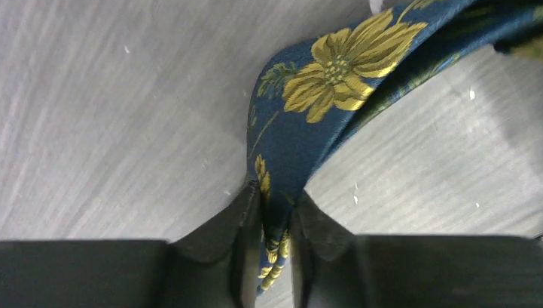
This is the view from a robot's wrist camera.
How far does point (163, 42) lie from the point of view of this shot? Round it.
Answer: 12 centimeters
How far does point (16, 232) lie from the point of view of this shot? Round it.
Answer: 20 centimeters
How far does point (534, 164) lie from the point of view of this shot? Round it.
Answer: 17 centimeters
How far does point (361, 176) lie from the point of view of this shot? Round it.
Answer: 17 centimeters
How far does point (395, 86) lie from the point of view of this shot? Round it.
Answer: 10 centimeters
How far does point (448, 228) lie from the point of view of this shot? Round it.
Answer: 20 centimeters
